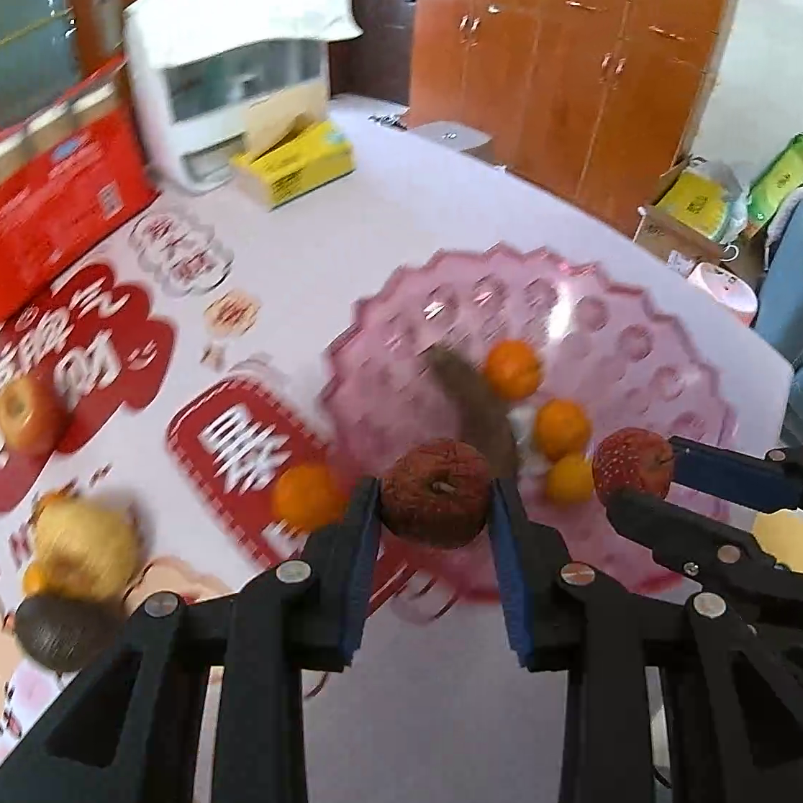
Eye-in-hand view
Q: What is the depth of the shrivelled brown fruit at (436, 493) relative to the pink dish at (611, 353), as seen from the camera: farther or closer?
A: Closer.
Q: The gripper's maximum opening is 0.01 metres. Is the shrivelled brown fruit at (436, 493) too wide to go between the fingers?
A: Yes.
Q: which way does the shrivelled brown fruit at (436, 493) need to move to get to the pink dish at (611, 353)? left or right?
A: Right.
